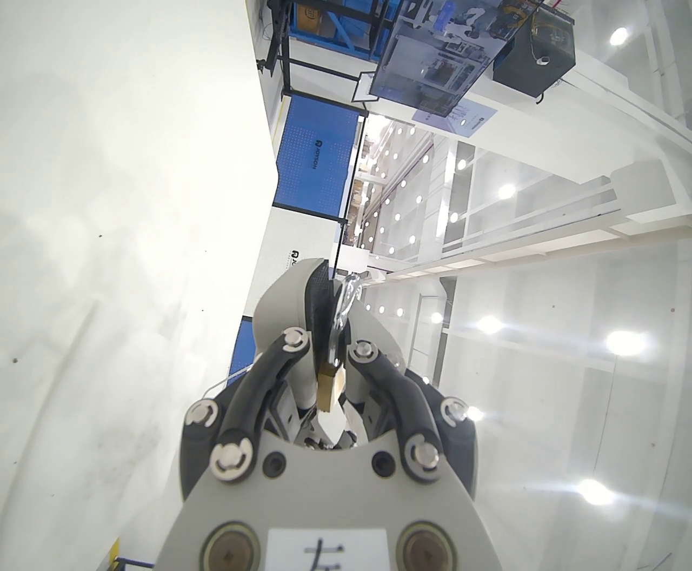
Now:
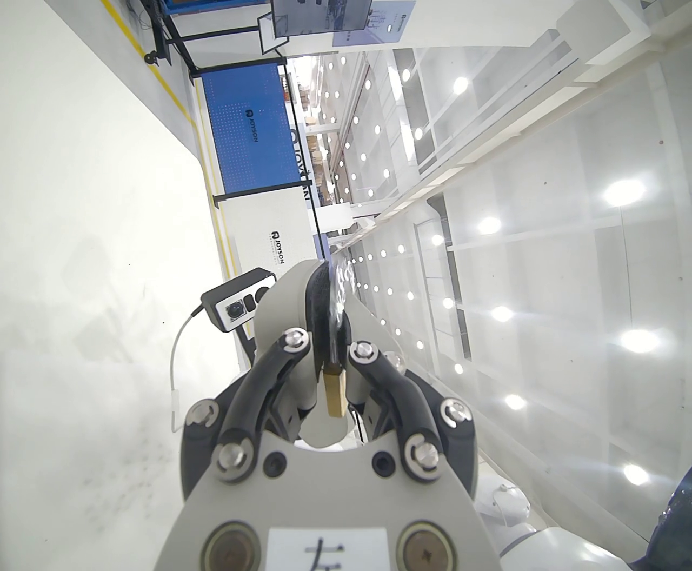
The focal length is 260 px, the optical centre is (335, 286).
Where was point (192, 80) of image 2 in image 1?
[282, 96]
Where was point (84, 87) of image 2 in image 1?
[242, 95]
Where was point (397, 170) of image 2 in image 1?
[423, 240]
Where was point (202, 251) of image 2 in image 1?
[249, 254]
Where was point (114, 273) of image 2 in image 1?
[195, 256]
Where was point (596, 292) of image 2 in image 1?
[568, 427]
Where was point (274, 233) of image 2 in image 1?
[295, 252]
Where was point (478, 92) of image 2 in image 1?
[519, 204]
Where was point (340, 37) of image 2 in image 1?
[421, 114]
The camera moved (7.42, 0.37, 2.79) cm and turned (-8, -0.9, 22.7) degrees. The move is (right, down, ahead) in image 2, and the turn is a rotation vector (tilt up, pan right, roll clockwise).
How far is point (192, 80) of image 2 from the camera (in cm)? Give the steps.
Match in image 1: (282, 96)
Lens distortion: too large to triangulate
Depth ≈ 281.3 cm
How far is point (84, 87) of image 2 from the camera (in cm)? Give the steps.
Match in image 1: (242, 95)
Lens distortion: too large to triangulate
Depth ≈ 25.4 cm
